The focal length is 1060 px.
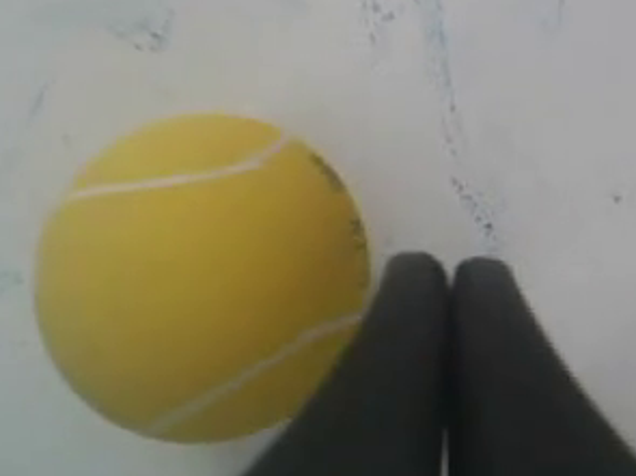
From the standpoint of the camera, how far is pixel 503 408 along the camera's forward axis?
0.317 ft

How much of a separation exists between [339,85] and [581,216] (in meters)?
0.062

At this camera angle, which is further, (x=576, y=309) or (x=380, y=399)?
(x=576, y=309)

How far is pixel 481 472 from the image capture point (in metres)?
0.092

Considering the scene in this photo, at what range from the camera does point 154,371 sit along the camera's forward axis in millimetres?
165

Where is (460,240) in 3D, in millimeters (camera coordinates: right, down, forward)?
(31, 1, 236)

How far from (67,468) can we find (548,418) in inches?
6.41

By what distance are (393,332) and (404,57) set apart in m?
0.131

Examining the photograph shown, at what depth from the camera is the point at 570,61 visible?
0.233 meters

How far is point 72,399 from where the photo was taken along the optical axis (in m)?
0.236

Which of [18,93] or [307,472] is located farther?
[18,93]

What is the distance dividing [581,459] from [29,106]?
0.172 m

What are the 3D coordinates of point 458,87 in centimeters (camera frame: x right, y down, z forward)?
(3.1, -3.3, 23.3)

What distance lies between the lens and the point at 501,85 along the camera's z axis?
0.766 ft

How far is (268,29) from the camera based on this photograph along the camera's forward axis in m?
0.231

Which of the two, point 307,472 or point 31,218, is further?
point 31,218

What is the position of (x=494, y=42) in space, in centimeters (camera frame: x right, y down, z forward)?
(3.9, -4.4, 23.3)

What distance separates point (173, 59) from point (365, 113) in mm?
42

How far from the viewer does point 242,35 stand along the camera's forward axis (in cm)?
23.1

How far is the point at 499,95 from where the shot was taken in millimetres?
234

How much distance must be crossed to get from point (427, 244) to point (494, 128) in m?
0.030
